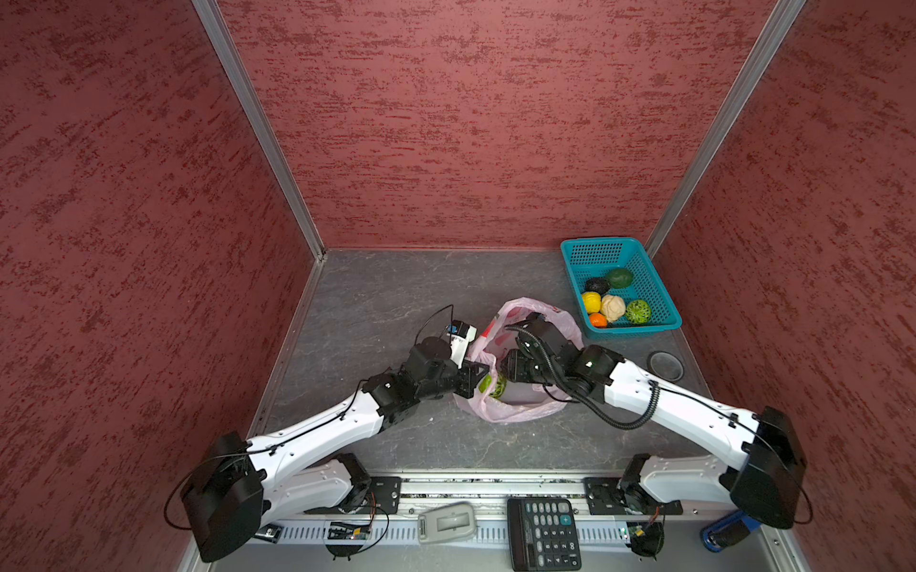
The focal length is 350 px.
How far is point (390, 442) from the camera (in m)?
0.827
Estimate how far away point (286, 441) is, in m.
0.457
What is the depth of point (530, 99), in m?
0.864
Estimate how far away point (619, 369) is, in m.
0.538
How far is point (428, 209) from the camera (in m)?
1.128
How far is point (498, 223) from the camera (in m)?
1.178
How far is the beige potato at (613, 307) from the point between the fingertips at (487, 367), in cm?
47.1
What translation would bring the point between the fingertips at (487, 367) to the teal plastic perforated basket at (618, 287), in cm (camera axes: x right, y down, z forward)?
44.0, -17.6, 34.2
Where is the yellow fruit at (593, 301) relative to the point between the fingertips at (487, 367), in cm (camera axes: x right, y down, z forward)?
32.9, -13.4, 25.6
